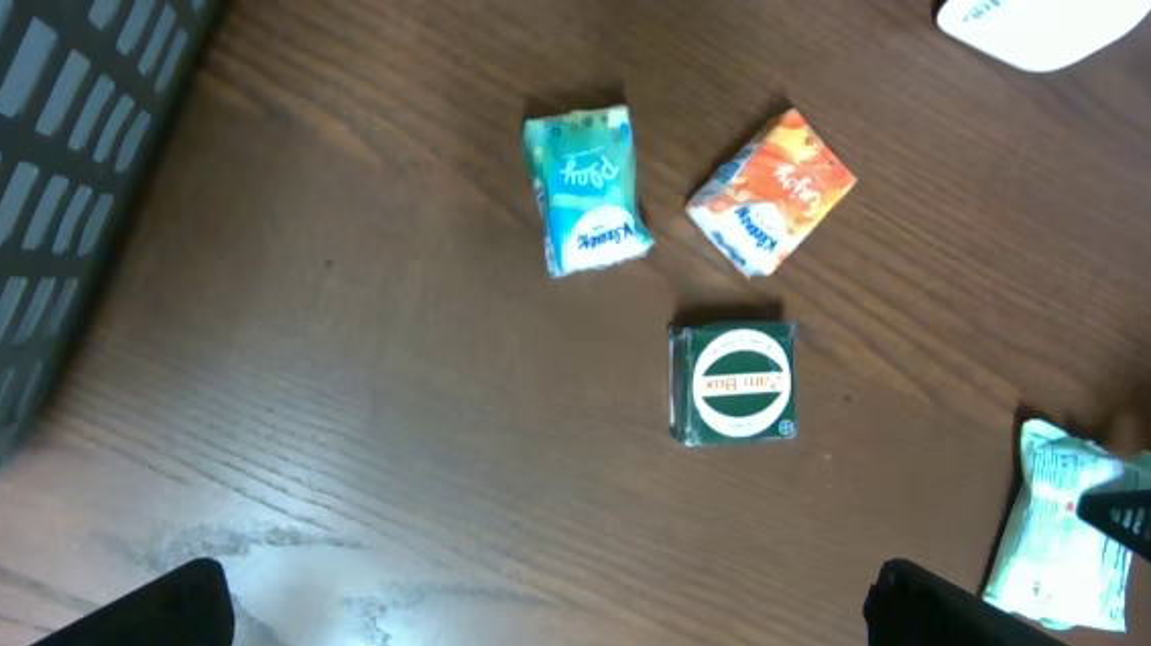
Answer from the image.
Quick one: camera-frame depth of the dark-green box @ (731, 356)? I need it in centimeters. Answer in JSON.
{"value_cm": 34.0}
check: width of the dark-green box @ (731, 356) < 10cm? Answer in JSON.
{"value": true}
